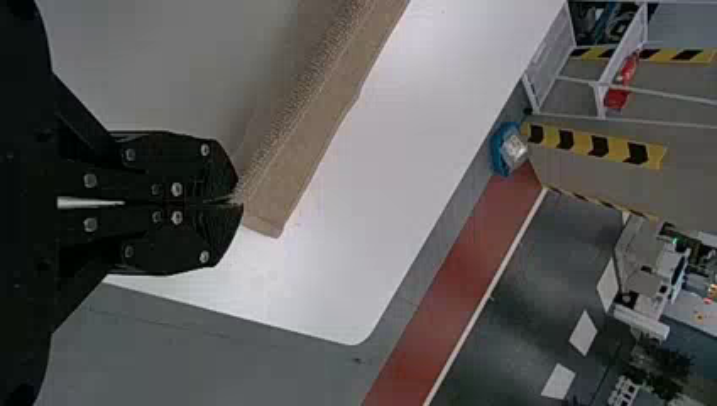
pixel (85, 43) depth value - 28.0 cm
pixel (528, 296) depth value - 371.4 cm
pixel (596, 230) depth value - 469.2 cm
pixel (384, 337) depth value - 216.5 cm
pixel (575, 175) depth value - 249.7 cm
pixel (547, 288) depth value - 407.9 cm
